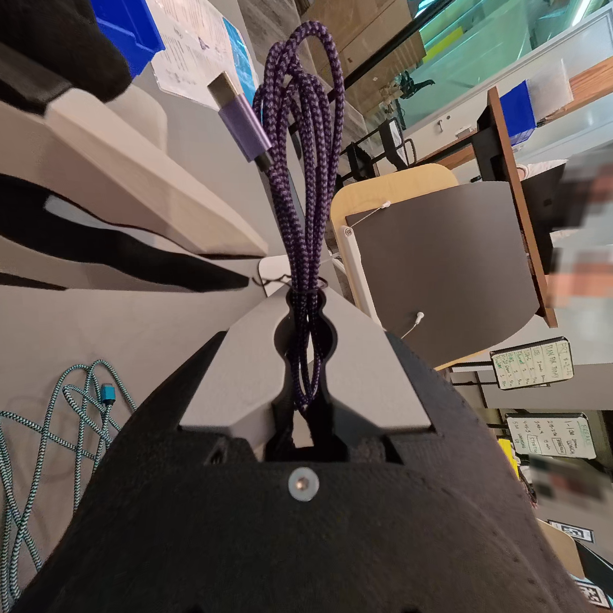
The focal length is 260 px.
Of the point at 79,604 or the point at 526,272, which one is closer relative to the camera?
the point at 79,604

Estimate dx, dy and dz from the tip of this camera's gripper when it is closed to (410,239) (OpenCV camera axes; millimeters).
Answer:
(173, -97, 277)

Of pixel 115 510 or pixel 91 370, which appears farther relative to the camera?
pixel 91 370

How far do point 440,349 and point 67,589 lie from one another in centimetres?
48.1

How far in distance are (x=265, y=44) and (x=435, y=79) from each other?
2.998 metres

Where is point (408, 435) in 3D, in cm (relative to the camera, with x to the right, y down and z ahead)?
(2.5, 3.1, 6.2)

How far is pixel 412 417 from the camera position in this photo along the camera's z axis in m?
0.066

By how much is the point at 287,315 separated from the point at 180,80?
1.787 ft

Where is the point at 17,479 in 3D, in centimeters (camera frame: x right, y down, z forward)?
(-23.5, 14.1, 20.9)

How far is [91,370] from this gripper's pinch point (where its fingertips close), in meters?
0.245

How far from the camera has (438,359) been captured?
1.437ft

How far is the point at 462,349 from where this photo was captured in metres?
0.445

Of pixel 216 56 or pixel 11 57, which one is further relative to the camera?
pixel 216 56

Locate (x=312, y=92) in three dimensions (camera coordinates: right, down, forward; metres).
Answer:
(0.002, -0.078, 0.094)

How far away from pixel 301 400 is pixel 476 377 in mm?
5890

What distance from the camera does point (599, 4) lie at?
8.811 ft

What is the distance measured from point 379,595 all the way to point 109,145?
10.2 centimetres

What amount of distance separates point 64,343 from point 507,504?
33.9 cm

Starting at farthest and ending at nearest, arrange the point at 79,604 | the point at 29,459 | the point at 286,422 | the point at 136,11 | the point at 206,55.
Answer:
the point at 206,55
the point at 136,11
the point at 29,459
the point at 286,422
the point at 79,604

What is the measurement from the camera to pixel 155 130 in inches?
3.51

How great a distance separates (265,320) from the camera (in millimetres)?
99

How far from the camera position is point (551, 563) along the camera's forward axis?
0.043 metres

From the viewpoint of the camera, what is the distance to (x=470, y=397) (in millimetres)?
4961

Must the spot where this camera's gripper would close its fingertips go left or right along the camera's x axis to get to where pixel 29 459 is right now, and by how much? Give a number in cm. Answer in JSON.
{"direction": "left", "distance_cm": 23.3}

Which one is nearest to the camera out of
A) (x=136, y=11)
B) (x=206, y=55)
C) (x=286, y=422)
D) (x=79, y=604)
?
(x=79, y=604)

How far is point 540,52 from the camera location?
8.822ft

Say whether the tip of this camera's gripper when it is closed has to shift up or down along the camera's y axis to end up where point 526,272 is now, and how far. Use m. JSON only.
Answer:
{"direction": "up", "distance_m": 0.053}
